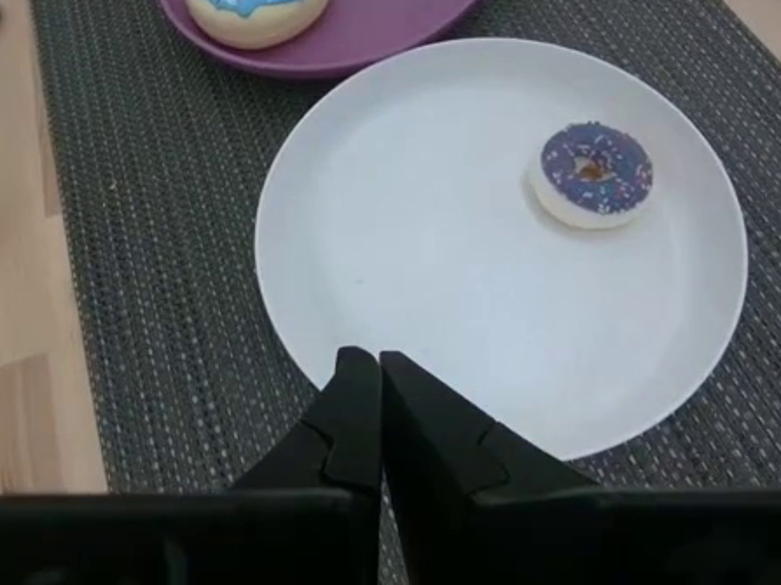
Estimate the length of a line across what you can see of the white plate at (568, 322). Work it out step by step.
Physical size ~ 19.5 cm
Edge pixels: (271, 168), (741, 305)
Apparent size = sqrt((741 - 271)**2 + (305 - 168)**2) = 490 px
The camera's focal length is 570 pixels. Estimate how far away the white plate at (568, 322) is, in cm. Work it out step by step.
Depth = focal length * physical size / apparent size = 570 * 19.5 / 490 = 22.7 cm
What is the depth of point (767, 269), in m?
0.23
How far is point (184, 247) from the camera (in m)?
0.28
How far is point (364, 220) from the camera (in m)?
0.27
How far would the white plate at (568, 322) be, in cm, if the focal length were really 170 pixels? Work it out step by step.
Depth = focal length * physical size / apparent size = 170 * 19.5 / 490 = 6.8 cm
